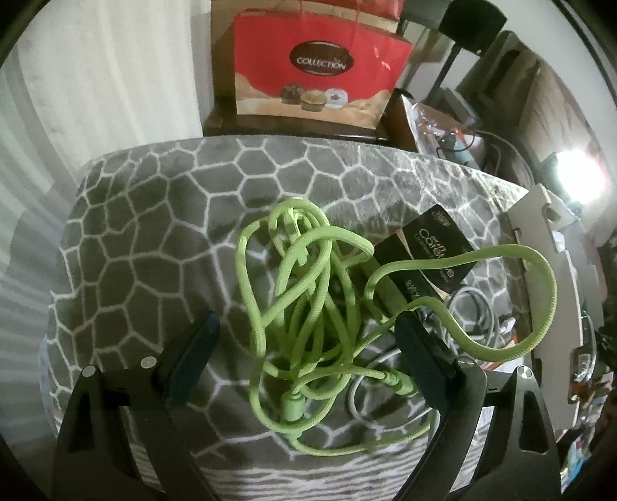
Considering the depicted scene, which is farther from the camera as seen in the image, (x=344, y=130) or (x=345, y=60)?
(x=344, y=130)

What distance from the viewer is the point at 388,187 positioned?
181mm

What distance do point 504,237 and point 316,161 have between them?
21.2 centimetres

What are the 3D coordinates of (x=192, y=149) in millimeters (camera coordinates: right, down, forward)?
(-94, -82, 168)

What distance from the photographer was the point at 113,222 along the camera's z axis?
13.4cm

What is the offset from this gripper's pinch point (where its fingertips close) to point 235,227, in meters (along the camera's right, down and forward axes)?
(-0.045, -0.049, 0.017)

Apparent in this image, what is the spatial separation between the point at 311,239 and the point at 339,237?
1.3cm

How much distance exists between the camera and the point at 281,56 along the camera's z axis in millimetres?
328

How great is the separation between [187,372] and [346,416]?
0.09 m

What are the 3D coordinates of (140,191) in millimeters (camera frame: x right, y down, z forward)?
(-127, -44, 147)

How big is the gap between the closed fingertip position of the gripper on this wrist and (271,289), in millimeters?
23

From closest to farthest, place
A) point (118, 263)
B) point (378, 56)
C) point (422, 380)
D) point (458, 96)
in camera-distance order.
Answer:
point (422, 380)
point (118, 263)
point (378, 56)
point (458, 96)

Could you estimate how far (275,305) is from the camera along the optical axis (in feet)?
0.34

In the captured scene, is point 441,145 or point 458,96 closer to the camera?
point 441,145

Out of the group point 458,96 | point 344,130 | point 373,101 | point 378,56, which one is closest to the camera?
point 378,56

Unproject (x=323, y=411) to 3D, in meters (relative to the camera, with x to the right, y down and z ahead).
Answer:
(0.009, 0.083, 0.101)

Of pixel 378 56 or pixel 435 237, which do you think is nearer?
pixel 435 237

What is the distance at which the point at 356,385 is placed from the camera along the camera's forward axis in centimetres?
11.9

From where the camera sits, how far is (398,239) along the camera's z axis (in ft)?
0.44

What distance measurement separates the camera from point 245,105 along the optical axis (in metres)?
0.43

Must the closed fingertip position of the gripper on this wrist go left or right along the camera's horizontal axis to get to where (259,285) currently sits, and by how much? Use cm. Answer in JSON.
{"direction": "left", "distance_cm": 2.7}

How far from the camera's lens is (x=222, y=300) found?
0.13 meters

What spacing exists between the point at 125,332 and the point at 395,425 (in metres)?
0.18

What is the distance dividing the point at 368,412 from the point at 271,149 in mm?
197

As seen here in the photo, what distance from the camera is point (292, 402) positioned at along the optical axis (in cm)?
9.8

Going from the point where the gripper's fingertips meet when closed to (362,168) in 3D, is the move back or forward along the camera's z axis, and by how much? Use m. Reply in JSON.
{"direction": "forward", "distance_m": 0.054}

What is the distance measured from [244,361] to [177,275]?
0.07m
